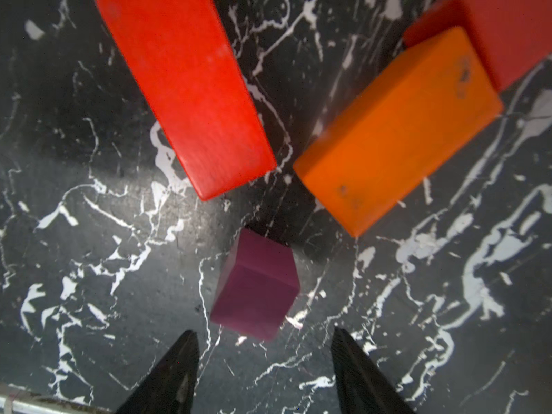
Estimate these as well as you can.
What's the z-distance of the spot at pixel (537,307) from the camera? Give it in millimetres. Looks like 141 mm.
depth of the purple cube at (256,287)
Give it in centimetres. I'd say 9.0 cm.
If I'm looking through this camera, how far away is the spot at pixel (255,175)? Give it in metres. Depth: 0.078 m.
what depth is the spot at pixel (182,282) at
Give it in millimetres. Around 123 mm.
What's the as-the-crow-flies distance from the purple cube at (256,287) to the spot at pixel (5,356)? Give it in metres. Looks like 0.169 m.
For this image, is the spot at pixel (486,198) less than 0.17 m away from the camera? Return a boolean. True
